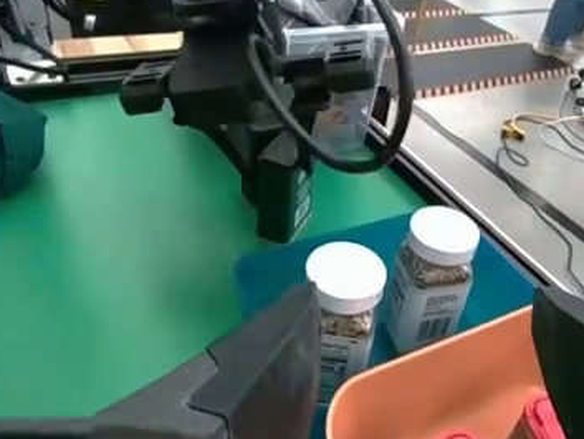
What is the distance between the camera and the blue bin at [267, 280]? Report lengths in m. Answer in JSON. -> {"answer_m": 0.38}
Compute the depth of the point at [422, 15] in camera coordinates. Report lengths in m. Answer in JSON. -> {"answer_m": 3.55}
Depth order question: does the point at [579, 163] come after the point at [533, 30] going away from the camera? Answer in JSON. -> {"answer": false}
